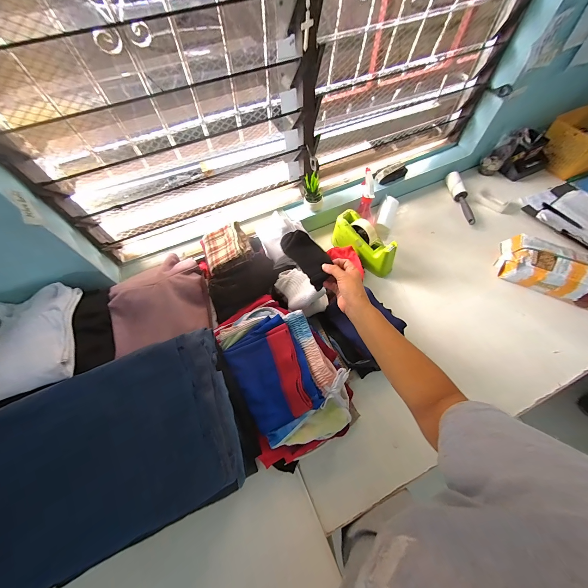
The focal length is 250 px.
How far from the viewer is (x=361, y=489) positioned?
513mm

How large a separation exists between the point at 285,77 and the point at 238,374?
2.282 ft

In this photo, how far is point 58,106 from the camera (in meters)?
0.466

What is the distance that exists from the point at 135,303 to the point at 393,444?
664 mm

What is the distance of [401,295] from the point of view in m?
0.719

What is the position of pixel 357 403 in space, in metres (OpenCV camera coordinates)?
(0.149, 0.255, 0.576)

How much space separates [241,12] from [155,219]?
81.4cm

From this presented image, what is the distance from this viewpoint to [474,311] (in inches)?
26.78

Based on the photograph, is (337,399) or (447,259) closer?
(337,399)

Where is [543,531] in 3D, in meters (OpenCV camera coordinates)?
(0.164, 0.156, 0.163)

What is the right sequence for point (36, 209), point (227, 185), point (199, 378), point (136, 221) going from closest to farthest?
point (199, 378) < point (36, 209) < point (136, 221) < point (227, 185)

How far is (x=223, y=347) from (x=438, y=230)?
74.5cm

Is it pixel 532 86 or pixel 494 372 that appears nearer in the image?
pixel 494 372

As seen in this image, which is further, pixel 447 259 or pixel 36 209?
pixel 447 259

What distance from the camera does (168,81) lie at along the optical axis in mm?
901

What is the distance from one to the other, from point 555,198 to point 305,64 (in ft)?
3.097

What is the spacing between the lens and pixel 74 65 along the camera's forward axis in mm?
443

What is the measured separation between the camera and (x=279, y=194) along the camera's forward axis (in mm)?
817

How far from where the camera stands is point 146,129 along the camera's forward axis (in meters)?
0.974

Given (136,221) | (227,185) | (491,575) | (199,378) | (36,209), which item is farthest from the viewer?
(227,185)

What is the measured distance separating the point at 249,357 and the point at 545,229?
955mm

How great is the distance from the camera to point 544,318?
650mm

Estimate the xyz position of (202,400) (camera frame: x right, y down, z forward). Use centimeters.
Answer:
(-13.8, 16.0, 37.1)
